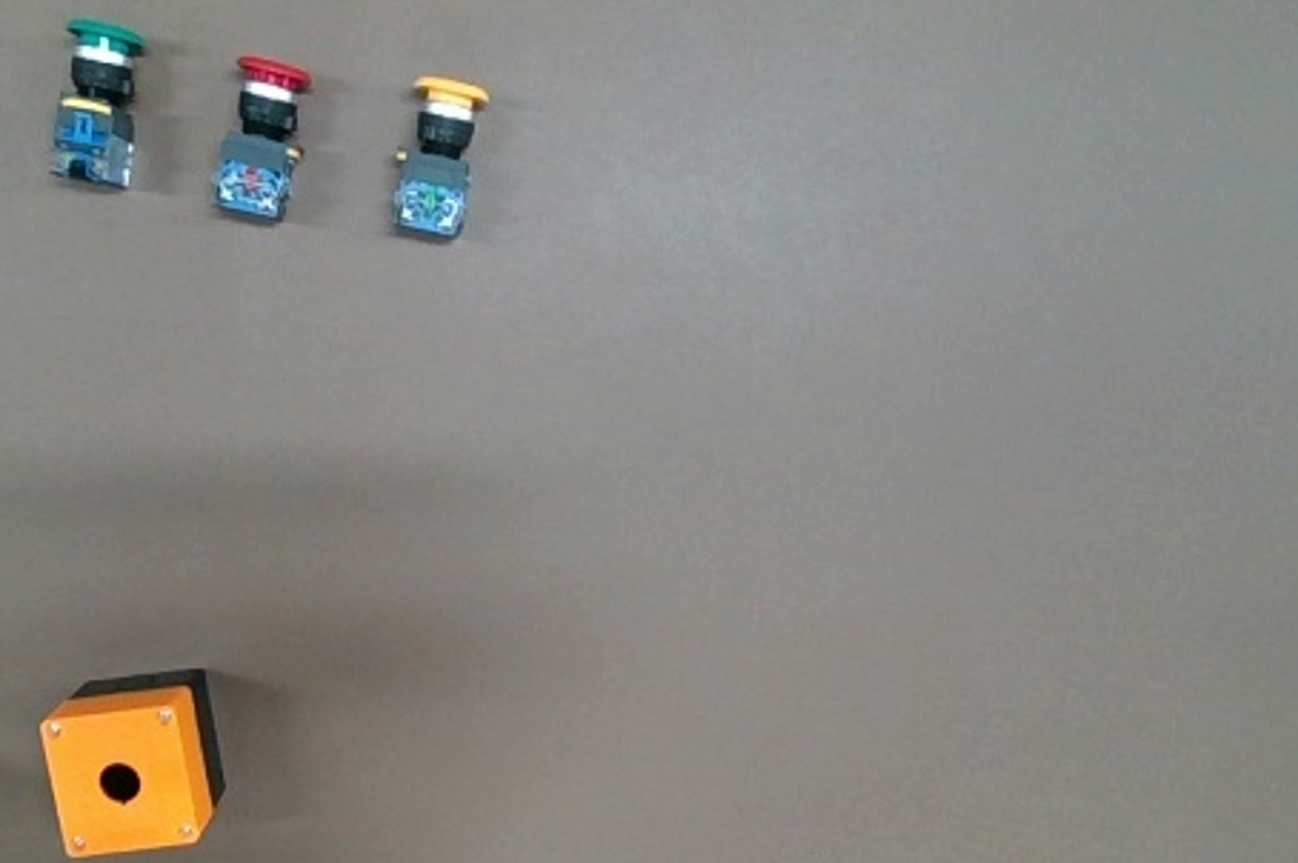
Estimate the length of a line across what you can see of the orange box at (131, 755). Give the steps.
Real size ≈ 9.5 cm
Edge pixels: (121, 678), (143, 848)
Apparent size = √((143 - 121)² + (848 - 678)²) = 171 px
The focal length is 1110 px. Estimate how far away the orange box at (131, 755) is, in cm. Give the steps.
Distance = focal length × real size / apparent size = 1110 × 9.5 / 171 = 61.7 cm
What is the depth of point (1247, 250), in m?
0.61
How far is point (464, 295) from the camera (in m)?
0.61
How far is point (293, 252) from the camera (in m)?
0.60
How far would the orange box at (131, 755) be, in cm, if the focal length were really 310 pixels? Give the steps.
Distance = focal length × real size / apparent size = 310 × 9.5 / 171 = 17.2 cm
